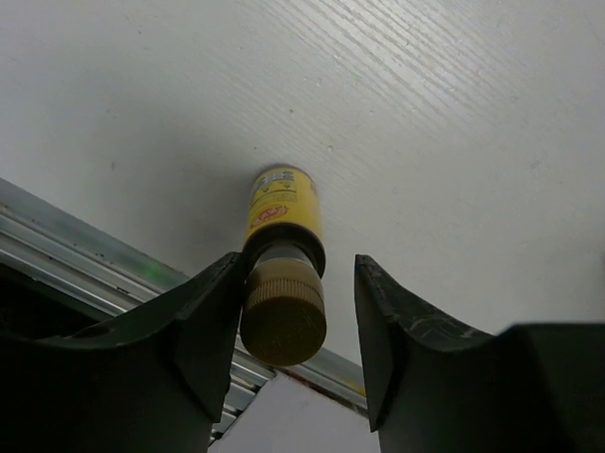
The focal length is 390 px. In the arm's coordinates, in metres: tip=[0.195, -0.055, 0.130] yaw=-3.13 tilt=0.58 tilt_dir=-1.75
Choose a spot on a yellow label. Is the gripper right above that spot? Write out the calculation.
Yellow label: at (283, 194)
Spot straight below the gripper: (297, 261)
Gap right in the picture ≈ -0.003 m
Gap up in the picture ≈ 0.013 m
Picture right, in the arm's axes = (cos(yaw), sin(yaw)) = (cos(-3.13), sin(-3.13)) = (-1.000, -0.012)
Picture up, in the arm's axes = (-sin(yaw), cos(yaw)) = (0.012, -1.000)
Move = gap right · picture right + gap up · picture up = -0.003 · (-1.000, -0.012) + 0.013 · (0.012, -1.000) = (0.003, -0.013) m
Goal = tip + move = (0.195, -0.055) + (0.003, -0.013) = (0.198, -0.068) m
Length of the move = √(0.003² + (-0.013)²) = 0.013 m
Lined up (within 0.02 m)? 0.013 < 0.02, so yes
